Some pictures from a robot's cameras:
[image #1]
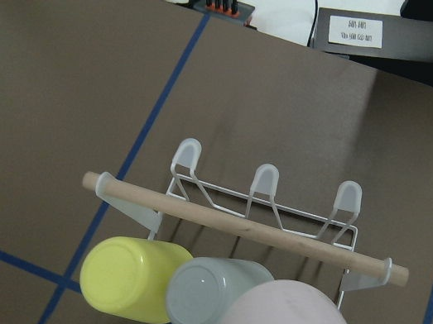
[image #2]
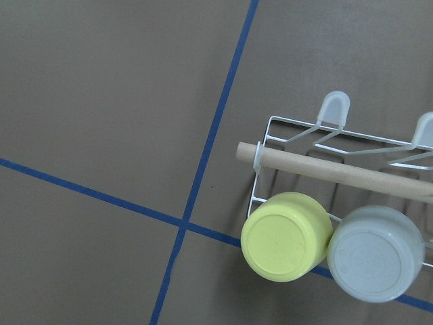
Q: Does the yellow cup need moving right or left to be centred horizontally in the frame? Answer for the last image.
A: left
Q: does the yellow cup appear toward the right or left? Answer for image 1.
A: left
